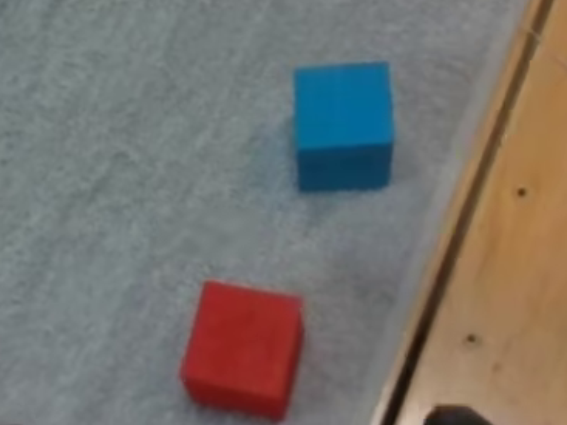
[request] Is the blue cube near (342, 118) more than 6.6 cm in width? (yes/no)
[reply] No
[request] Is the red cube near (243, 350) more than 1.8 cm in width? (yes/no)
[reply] Yes
